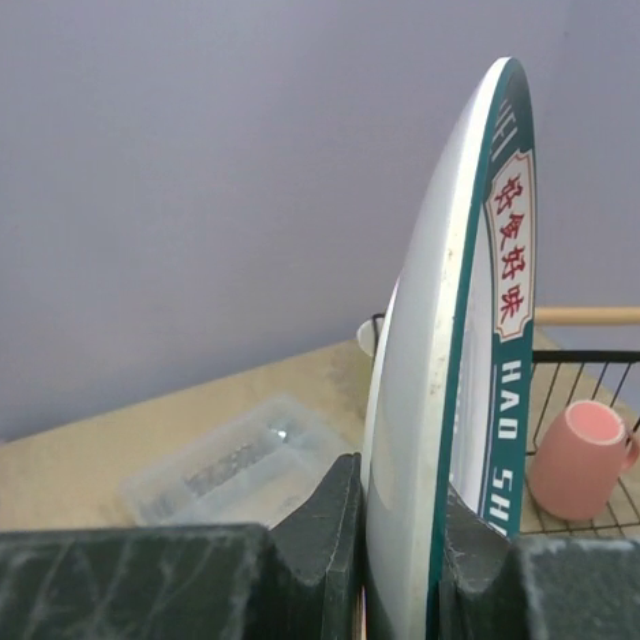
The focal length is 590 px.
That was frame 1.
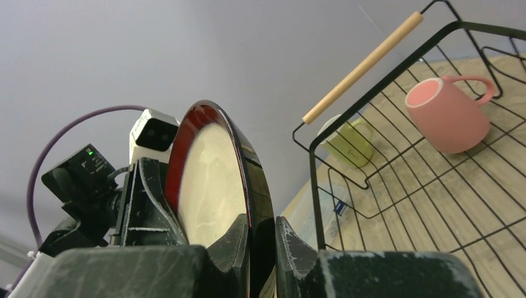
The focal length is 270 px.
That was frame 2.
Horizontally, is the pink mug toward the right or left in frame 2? Right
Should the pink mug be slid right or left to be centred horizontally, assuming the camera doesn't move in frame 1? Left
